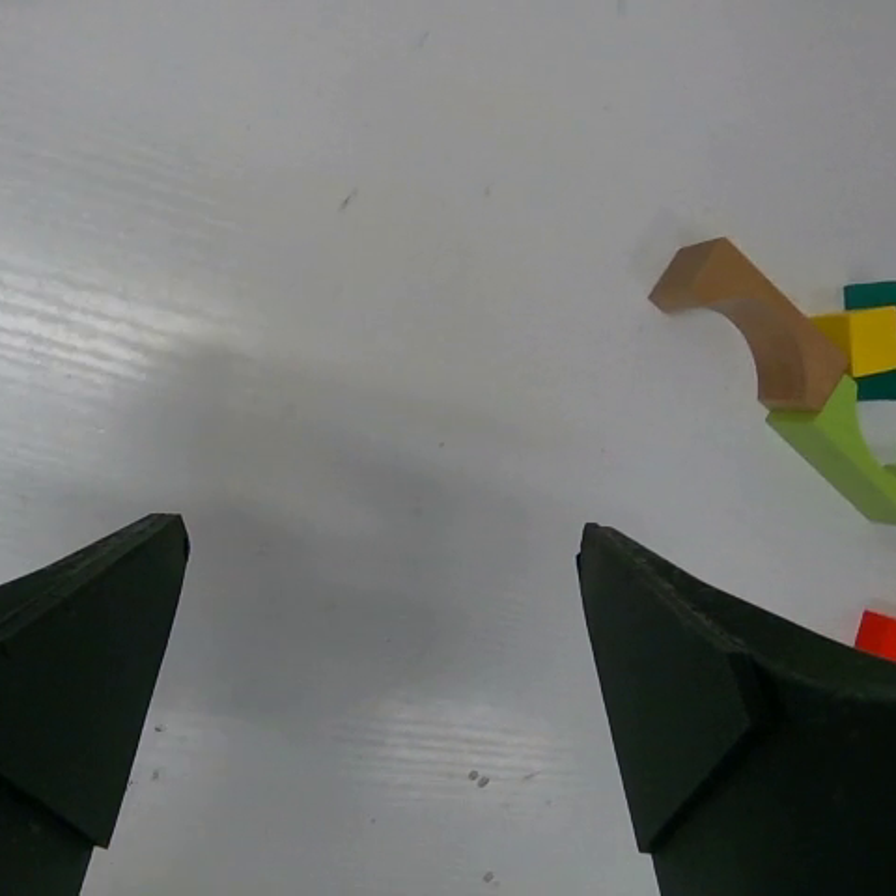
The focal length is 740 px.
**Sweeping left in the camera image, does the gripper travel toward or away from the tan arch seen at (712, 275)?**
Away from

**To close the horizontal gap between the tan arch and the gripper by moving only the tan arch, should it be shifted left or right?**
Left

